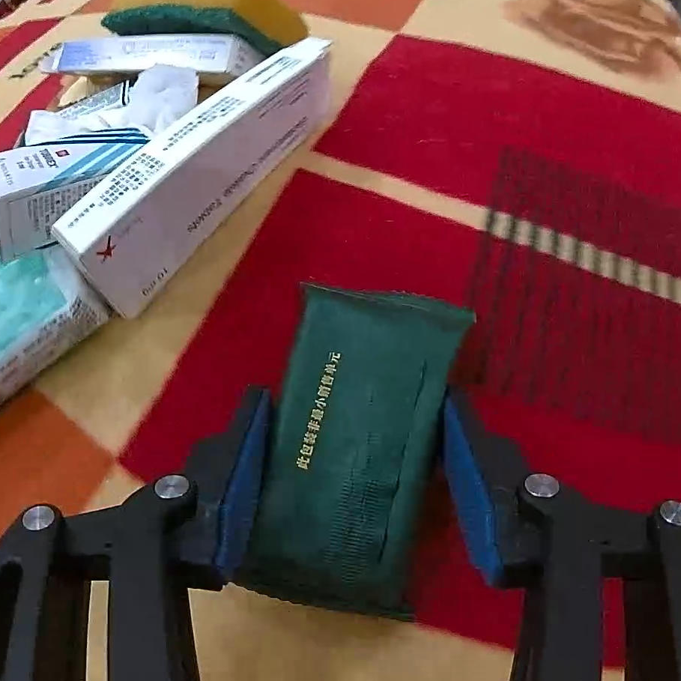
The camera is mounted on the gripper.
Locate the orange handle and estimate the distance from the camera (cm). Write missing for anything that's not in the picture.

missing

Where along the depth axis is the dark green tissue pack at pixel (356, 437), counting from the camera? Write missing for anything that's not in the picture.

~10.2 centimeters

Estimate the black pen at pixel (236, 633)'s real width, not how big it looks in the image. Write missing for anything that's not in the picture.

missing

